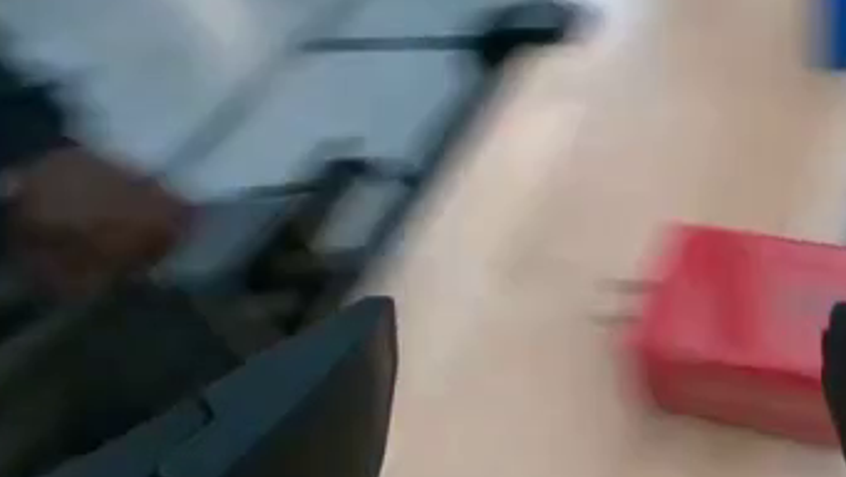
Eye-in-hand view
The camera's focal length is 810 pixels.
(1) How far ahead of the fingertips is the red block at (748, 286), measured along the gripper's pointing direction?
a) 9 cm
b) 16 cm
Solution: a)
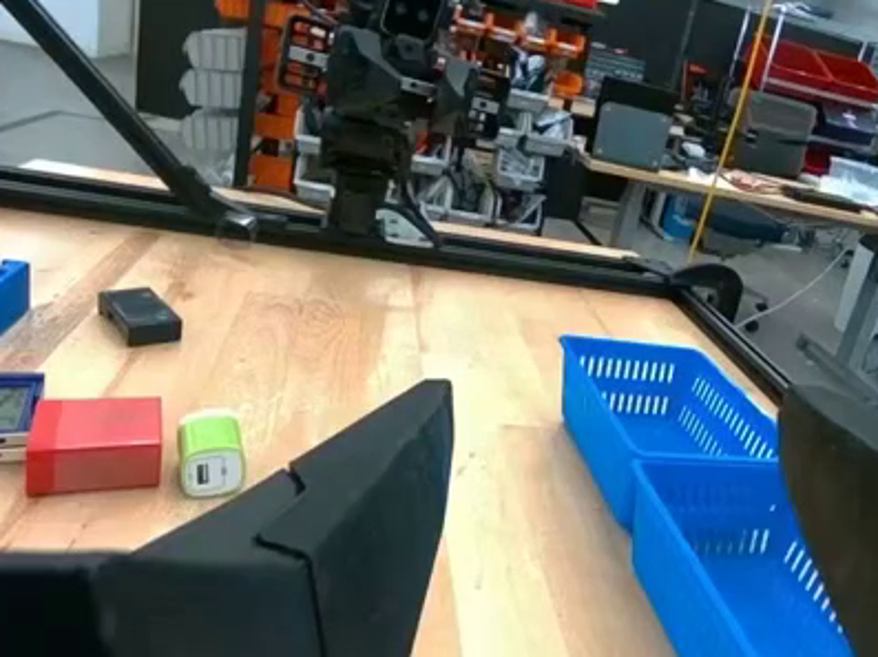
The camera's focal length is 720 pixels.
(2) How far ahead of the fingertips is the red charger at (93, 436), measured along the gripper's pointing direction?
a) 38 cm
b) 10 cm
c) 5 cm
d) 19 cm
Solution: d)
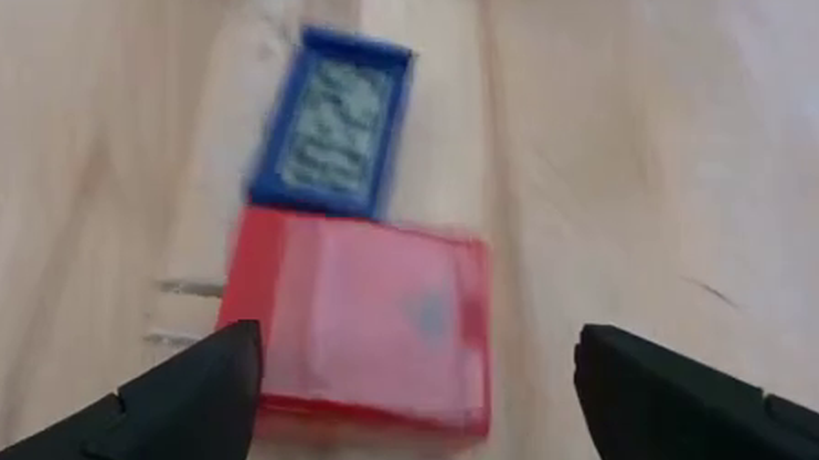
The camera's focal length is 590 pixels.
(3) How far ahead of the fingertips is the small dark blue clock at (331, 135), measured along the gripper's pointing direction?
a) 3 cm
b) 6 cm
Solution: b)
